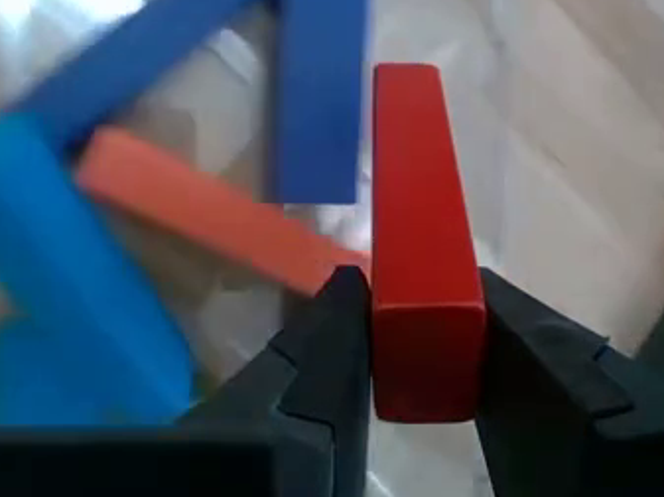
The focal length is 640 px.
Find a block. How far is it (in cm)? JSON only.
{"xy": [428, 316], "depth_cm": 8.7}
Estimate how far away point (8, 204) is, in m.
0.122
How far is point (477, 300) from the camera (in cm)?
8.8
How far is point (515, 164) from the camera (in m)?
0.214
